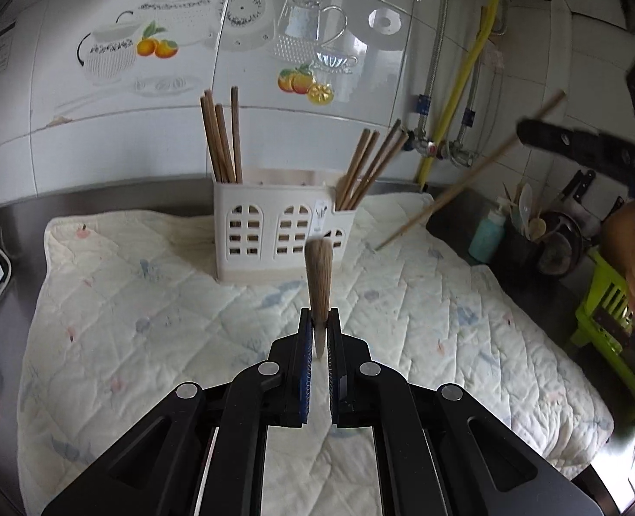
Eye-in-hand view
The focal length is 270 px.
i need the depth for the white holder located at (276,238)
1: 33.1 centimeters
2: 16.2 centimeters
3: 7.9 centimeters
1
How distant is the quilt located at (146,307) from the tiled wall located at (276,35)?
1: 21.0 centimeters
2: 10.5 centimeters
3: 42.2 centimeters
3
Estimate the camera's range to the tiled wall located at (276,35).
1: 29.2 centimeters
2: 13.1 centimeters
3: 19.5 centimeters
1
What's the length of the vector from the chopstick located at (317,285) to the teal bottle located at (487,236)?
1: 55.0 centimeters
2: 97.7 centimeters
1
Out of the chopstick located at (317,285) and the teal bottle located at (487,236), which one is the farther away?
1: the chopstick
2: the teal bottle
2
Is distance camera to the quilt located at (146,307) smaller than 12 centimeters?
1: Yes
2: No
2
